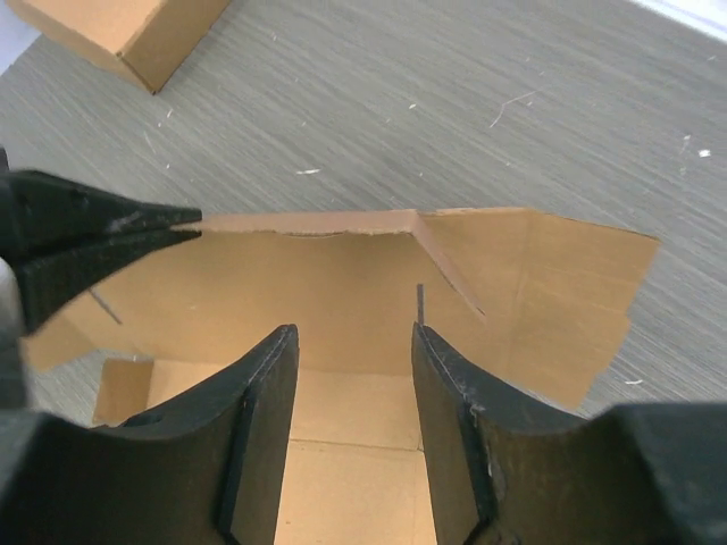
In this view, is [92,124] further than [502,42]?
Yes

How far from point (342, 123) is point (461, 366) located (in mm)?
397

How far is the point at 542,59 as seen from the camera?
17.04 inches

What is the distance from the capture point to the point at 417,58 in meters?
0.46

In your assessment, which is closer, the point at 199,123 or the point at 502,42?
the point at 502,42

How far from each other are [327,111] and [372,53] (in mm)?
80

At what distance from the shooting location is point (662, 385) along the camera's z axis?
34.5cm

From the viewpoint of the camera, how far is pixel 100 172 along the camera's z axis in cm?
49.6

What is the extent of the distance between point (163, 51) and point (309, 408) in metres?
0.41

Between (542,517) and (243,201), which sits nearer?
(542,517)

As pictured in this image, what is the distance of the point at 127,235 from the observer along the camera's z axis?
0.19 meters

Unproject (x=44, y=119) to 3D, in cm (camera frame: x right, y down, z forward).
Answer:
(-37.6, -19.0, 53.1)

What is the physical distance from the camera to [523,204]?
0.40m

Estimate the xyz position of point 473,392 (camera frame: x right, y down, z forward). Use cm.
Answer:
(2.3, 2.2, 8.7)

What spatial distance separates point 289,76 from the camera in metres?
0.48

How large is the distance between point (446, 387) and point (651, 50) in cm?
47.7

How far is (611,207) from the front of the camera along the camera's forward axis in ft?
1.27

